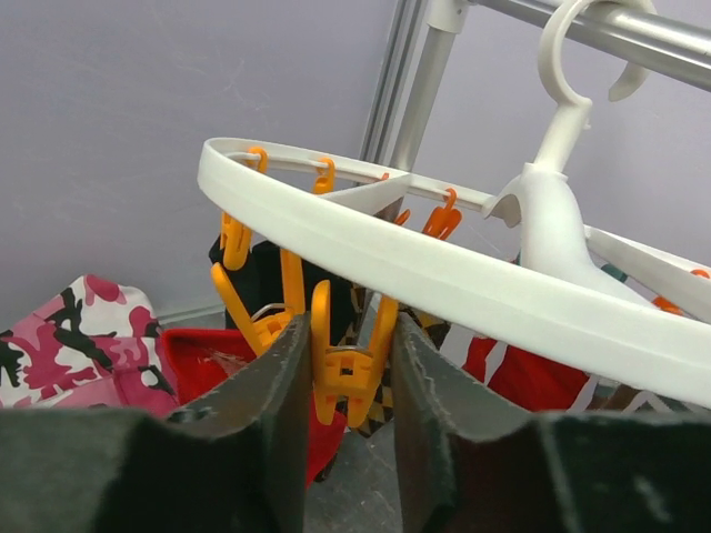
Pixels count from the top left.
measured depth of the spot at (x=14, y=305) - 67.3cm.
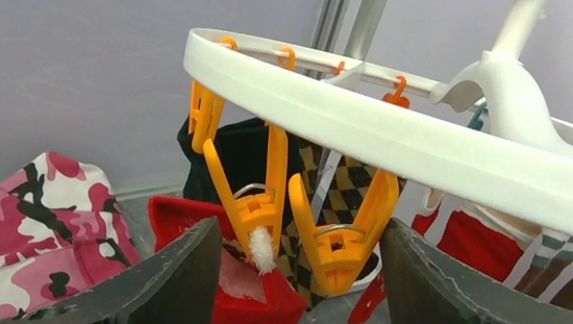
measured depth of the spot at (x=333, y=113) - 12.3cm.
